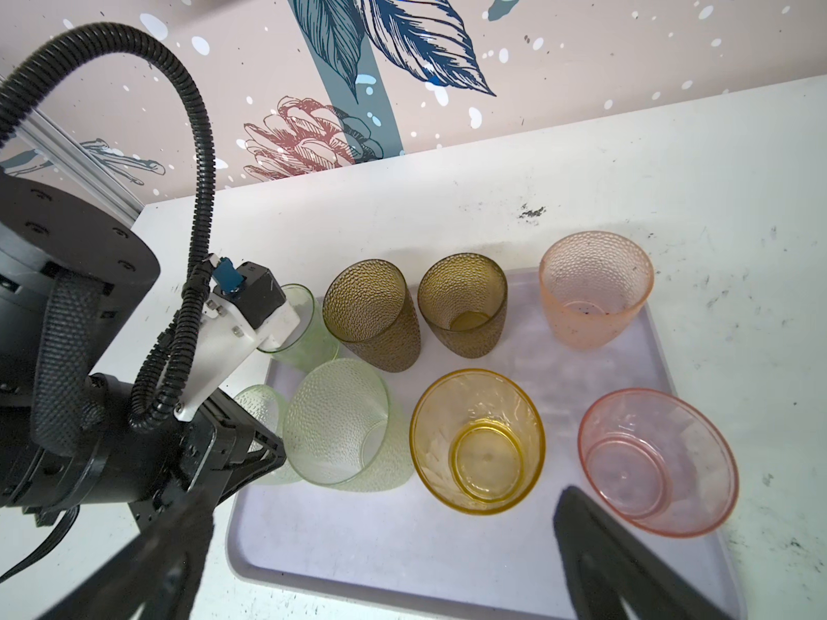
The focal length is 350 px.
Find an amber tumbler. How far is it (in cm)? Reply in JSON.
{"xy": [370, 317], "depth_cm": 36.1}
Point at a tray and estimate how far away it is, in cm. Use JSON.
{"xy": [391, 549], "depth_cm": 28.4}
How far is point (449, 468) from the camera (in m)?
0.289
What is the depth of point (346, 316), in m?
0.332
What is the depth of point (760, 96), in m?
0.375
